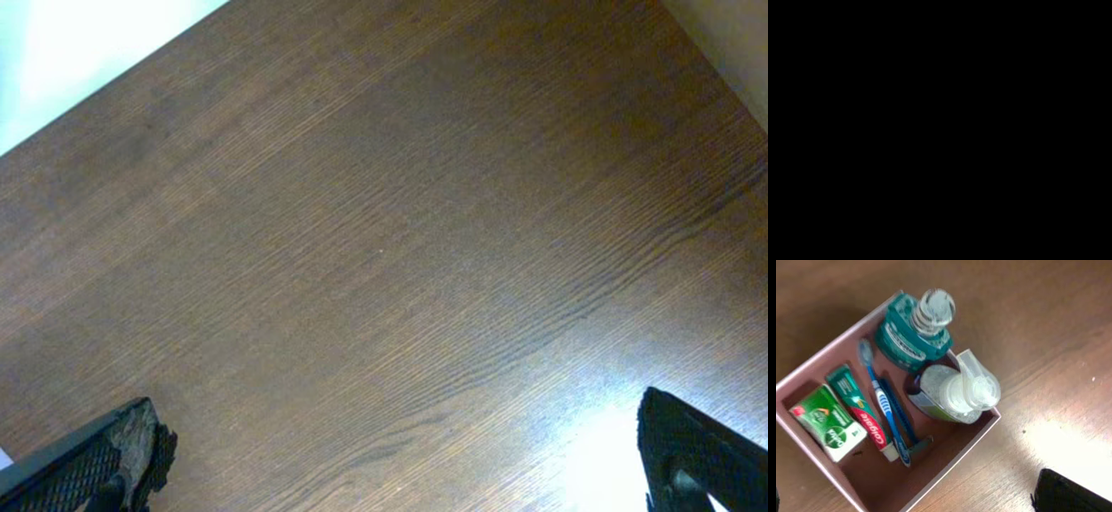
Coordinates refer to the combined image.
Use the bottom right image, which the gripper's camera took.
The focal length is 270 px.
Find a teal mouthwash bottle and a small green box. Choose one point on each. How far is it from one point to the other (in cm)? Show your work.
Teal mouthwash bottle: pixel (912, 332), depth ≈ 26.2 cm
Small green box: pixel (829, 422), depth ≈ 33.8 cm
Gap across the image ≈ 14.2 cm
Depth gap = 33.8 − 26.2 = 7.6 cm
Distance = √(gap across the image² + depth gap²) = √(14.2² + 7.6²) = 16.1 cm
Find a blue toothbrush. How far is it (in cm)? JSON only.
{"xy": [887, 407], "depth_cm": 37.9}
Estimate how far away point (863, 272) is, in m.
0.400
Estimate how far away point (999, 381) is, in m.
0.440
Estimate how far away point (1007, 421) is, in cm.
43.8
